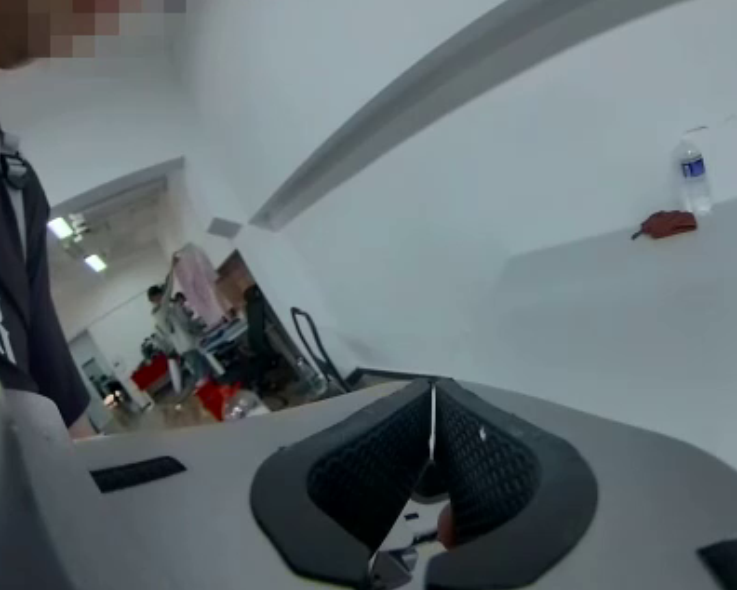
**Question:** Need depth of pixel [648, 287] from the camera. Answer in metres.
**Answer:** 0.382 metres

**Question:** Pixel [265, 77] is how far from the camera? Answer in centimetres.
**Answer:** 87.3 centimetres

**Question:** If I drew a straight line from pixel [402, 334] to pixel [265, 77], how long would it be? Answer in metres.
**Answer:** 1.307 metres

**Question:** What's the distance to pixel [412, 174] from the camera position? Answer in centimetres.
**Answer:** 87.1 centimetres

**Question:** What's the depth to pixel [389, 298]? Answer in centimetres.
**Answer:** 134.5 centimetres

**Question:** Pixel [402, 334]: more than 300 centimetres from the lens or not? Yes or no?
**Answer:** No

